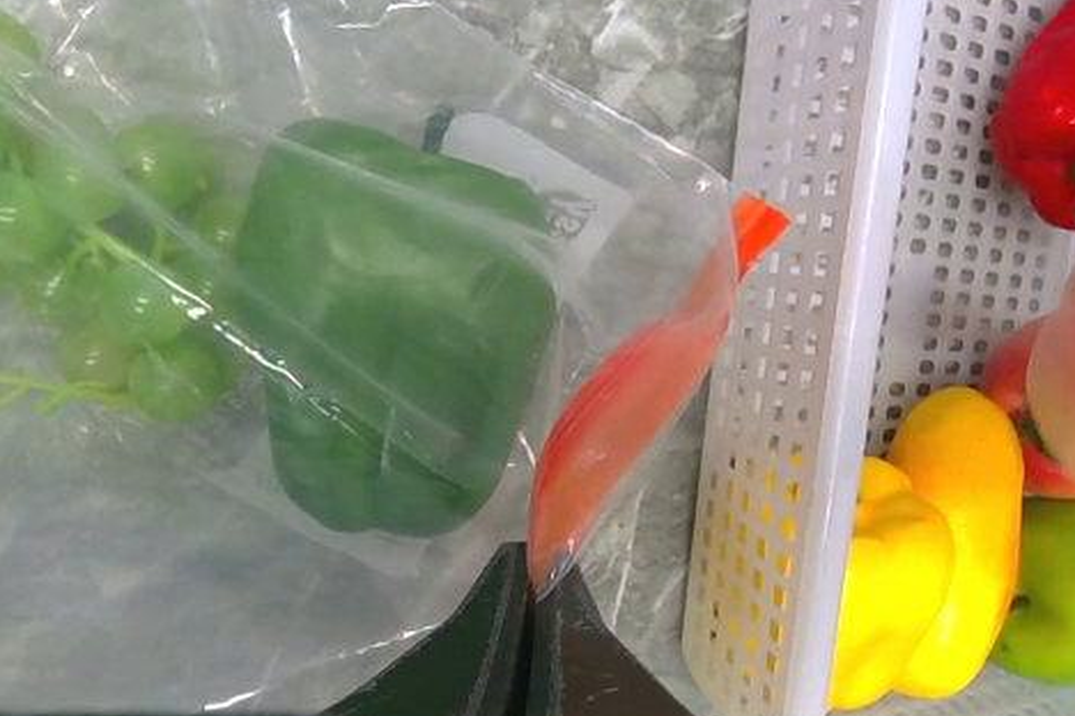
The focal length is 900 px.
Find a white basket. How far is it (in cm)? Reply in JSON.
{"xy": [869, 90], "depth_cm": 20.0}
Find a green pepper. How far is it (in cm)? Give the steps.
Location: (393, 301)
Endpoints: (320, 522), (435, 154)
Apparent size = √((435 − 320)² + (522 − 154)²) = 386 px
Real size ≈ 10.4 cm
Depth = focal length × real size / apparent size = 900 × 10.4 / 386 = 24.2 cm
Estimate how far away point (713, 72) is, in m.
0.30
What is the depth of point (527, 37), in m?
0.26
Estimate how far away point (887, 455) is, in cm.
35.3
